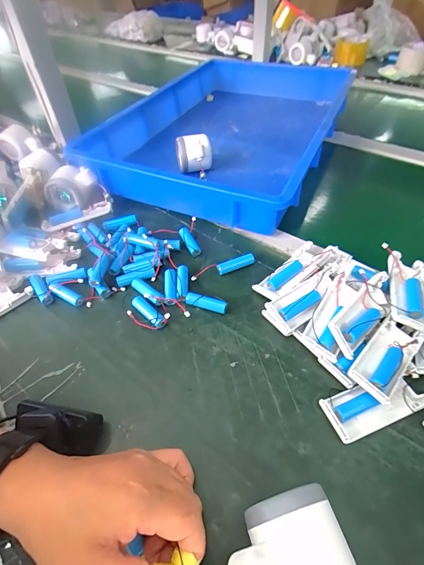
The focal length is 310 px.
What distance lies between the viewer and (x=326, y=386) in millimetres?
304

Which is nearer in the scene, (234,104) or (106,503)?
(106,503)

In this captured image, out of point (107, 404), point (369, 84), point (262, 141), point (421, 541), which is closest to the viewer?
point (421, 541)

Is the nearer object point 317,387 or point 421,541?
point 421,541

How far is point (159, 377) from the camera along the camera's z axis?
31.7cm

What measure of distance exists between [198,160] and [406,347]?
390 millimetres

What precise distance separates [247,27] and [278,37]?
210mm

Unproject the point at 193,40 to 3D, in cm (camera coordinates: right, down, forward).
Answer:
(-7.3, -96.3, 123.4)

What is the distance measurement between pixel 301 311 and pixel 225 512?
0.195 meters

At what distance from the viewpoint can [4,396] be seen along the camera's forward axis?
307mm

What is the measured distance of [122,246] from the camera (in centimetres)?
42.4

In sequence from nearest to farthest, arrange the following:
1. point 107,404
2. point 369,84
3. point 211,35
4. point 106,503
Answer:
point 106,503, point 107,404, point 369,84, point 211,35

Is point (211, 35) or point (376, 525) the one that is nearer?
point (376, 525)

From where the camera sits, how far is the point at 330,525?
0.197 meters

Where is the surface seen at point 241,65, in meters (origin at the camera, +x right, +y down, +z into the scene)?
(0.075, -0.543, 0.777)

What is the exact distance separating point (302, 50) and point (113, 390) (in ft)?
3.521

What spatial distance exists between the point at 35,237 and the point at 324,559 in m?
0.462

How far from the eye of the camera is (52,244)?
41.8 centimetres

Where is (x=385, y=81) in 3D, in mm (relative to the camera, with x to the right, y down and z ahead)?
(459, -532, 822)

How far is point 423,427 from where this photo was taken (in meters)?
0.275

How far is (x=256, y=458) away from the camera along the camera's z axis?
0.874ft

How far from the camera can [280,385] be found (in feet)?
1.016

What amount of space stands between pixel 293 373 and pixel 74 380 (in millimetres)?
223
